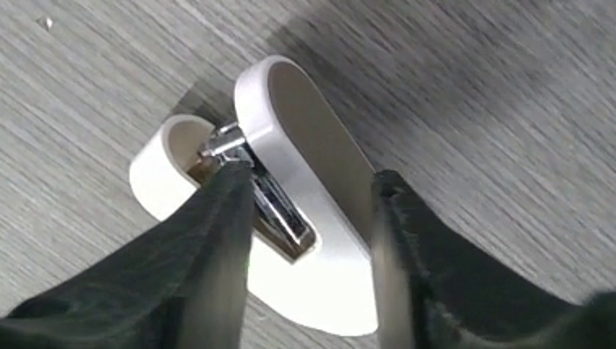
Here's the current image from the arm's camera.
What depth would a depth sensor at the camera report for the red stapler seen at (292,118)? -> red stapler not found
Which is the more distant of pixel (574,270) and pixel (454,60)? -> pixel (574,270)
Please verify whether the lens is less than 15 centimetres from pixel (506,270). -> yes
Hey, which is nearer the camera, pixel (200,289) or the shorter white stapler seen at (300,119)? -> pixel (200,289)
